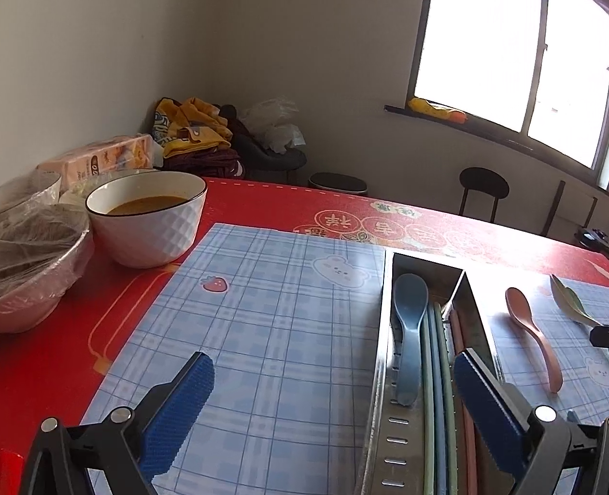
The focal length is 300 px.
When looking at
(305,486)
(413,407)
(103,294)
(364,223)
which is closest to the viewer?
(305,486)

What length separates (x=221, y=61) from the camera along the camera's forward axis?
1066mm

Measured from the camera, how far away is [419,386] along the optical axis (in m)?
0.195

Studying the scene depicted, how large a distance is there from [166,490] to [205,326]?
140 mm

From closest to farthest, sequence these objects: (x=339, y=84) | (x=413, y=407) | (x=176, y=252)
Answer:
(x=413, y=407), (x=176, y=252), (x=339, y=84)

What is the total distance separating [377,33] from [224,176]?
89.2 centimetres

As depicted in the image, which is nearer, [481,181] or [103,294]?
[103,294]

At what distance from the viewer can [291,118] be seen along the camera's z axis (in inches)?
40.15

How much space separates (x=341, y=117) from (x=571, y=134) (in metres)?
1.392

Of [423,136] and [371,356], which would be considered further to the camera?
[423,136]

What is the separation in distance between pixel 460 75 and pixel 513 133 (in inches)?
16.15

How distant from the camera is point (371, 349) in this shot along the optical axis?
230 millimetres

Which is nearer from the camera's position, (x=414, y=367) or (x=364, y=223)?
(x=414, y=367)

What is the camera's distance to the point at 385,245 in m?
0.402

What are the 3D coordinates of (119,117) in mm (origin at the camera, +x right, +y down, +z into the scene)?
(-503, -353, 630)

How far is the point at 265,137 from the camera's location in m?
1.000

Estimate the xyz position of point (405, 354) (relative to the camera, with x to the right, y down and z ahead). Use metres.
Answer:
(0.075, 0.079, 0.202)

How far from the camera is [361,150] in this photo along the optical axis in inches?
47.37

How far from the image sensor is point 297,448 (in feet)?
0.492

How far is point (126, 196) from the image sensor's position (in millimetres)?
341

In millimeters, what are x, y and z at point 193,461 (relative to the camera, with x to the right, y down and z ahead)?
(-69, 123, 132)

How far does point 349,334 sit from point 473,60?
1492 mm

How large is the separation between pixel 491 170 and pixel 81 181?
149.3 centimetres
